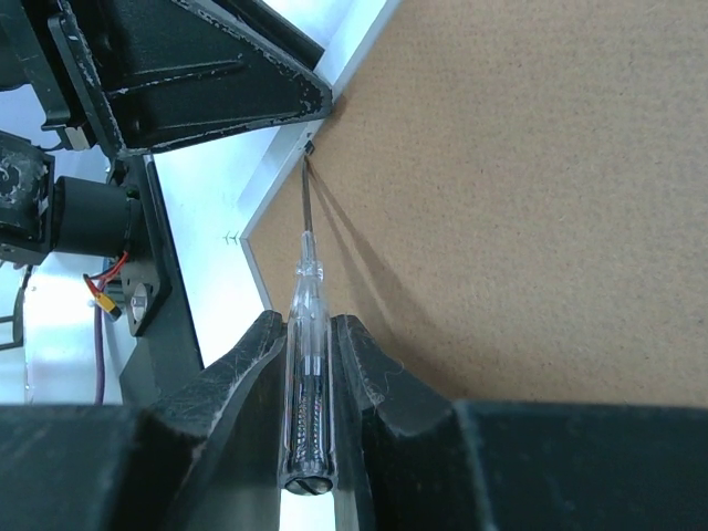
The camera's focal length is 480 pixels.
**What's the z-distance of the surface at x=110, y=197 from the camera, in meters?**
About 0.376 m.

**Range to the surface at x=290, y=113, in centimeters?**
The camera is 18.1 cm from the surface at x=290, y=113.

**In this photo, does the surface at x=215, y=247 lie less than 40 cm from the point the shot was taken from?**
Yes

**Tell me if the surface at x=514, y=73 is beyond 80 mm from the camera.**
Yes

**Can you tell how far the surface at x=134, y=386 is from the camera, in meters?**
Approximately 0.373 m.

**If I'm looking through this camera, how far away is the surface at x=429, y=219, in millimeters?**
Depth: 152 mm.

